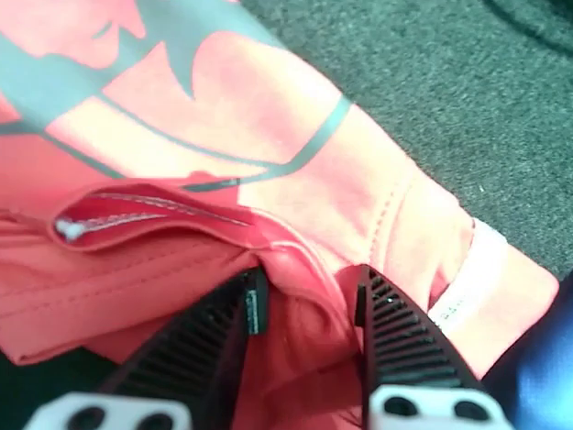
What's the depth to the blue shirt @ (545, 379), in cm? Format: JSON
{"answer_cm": 14.3}
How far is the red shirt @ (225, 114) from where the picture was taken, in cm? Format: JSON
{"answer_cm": 12.6}
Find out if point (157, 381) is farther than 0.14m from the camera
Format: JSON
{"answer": false}
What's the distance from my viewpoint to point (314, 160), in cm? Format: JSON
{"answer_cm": 12.6}
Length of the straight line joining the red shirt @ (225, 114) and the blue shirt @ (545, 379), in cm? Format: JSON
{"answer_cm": 13.8}
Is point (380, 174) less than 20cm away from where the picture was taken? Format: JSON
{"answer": true}
